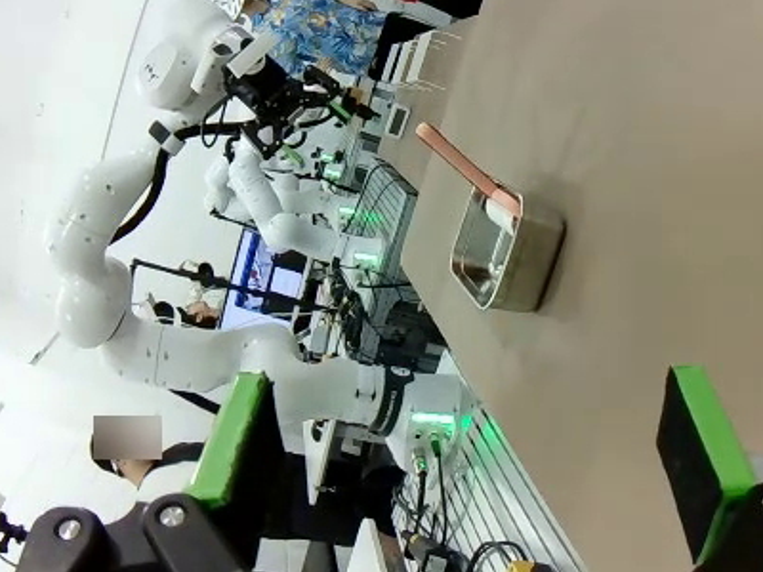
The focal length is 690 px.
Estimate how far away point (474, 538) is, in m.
1.015
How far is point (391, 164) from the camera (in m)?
2.713
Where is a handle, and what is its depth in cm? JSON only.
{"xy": [426, 132], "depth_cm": 73.0}
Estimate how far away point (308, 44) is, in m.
3.299
